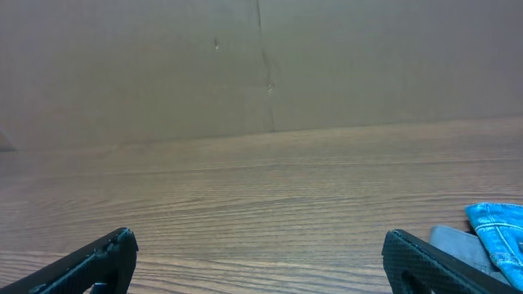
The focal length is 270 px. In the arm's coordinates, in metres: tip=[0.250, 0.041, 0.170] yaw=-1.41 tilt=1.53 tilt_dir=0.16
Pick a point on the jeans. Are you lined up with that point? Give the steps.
Jeans: pixel (498, 224)
Spot straight below the gripper: below the picture
Offset right in the picture ≈ 0.226 m
Offset up in the picture ≈ 0.138 m
Picture right, in the arm's axes = (cos(yaw), sin(yaw)) = (cos(-1.41), sin(-1.41)) = (0.160, -0.987)
Picture up, in the arm's axes = (-sin(yaw), cos(yaw)) = (0.987, 0.160)
Move = offset right · picture right + offset up · picture up = 0.226 · (0.160, -0.987) + 0.138 · (0.987, 0.160) = (0.172, -0.201) m
New position = tip + move = (0.250, 0.041) + (0.172, -0.201) = (0.422, -0.160) m
Length of the move = √(0.172² + (-0.201)²) = 0.265 m
Lined up (within 0.02 m)? 0.265 ≥ 0.02, so no
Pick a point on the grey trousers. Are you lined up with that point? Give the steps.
Grey trousers: pixel (451, 239)
Spot straight below the gripper: below the picture
Offset right in the picture ≈ 0.178 m
Offset up in the picture ≈ 0.132 m
Picture right, in the arm's axes = (cos(yaw), sin(yaw)) = (cos(-1.41), sin(-1.41)) = (0.160, -0.987)
Picture up, in the arm's axes = (-sin(yaw), cos(yaw)) = (0.987, 0.160)
Move = offset right · picture right + offset up · picture up = 0.178 · (0.160, -0.987) + 0.132 · (0.987, 0.160) = (0.159, -0.155) m
New position = tip + move = (0.250, 0.041) + (0.159, -0.155) = (0.409, -0.114) m
Length of the move = √(0.159² + (-0.155)²) = 0.222 m
Lined up (within 0.02 m)? 0.222 ≥ 0.02, so no
